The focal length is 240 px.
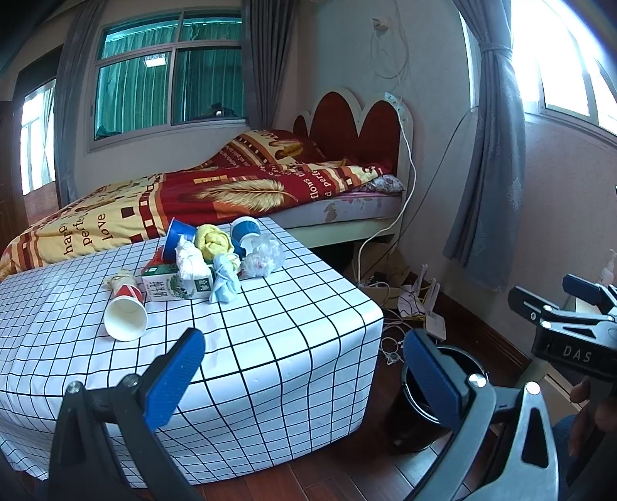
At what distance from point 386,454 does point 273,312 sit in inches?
20.99

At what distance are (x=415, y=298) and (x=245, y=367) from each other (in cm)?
100.0

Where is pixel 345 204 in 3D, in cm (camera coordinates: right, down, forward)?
(15.2, -19.1, 96.3)

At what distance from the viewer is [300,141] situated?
1.596m

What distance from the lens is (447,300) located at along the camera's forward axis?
3.232 ft

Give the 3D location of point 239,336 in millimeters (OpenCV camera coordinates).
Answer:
(-92, 115, 292)

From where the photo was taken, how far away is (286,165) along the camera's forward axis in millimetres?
1275

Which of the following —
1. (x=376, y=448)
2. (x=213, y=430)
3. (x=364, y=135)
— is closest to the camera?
(x=213, y=430)

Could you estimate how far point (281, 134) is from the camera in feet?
5.423

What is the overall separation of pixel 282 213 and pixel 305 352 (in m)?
0.623

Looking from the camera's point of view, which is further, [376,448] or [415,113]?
[415,113]

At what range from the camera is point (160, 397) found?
0.210 feet

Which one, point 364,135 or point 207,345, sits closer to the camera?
point 207,345

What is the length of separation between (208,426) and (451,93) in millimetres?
1334

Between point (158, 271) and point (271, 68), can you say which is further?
point (271, 68)

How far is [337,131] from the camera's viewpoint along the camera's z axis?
4.826ft

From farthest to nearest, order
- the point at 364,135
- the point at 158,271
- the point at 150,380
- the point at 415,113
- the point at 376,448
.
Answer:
the point at 364,135 > the point at 415,113 > the point at 376,448 > the point at 158,271 > the point at 150,380

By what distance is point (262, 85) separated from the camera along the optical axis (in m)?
1.785

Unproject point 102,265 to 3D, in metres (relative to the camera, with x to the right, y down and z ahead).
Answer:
(-0.545, 0.032, 0.448)

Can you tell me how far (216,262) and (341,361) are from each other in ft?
0.823

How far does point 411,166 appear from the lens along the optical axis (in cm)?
105.0

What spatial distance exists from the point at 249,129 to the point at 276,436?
2306mm

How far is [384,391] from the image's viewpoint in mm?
634
